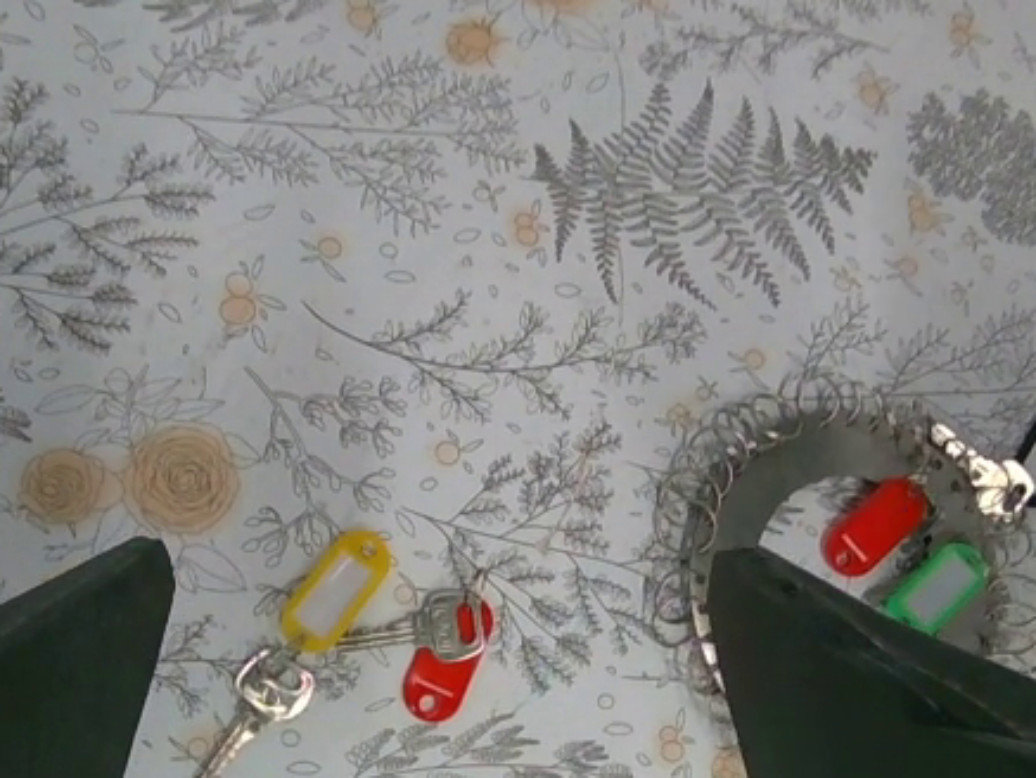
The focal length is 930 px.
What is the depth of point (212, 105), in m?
0.349
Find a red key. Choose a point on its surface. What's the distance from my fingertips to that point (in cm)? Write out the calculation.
Where the fingertips would meet: at (435, 564), depth ≈ 14.9 cm
Red key: at (857, 544), depth ≈ 36.7 cm
Forward = object depth − fingertip depth = 36.7 − 14.9 = 21.8 cm
Right of the fingertips ≈ 16.3 cm
Down from the fingertips ≈ 1.9 cm
Total distance = √(forward² + right² + down²) = √(21.8² + 16.3² + 1.9²) = 27.3 cm
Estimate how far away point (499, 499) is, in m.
0.349
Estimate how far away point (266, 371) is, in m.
0.338
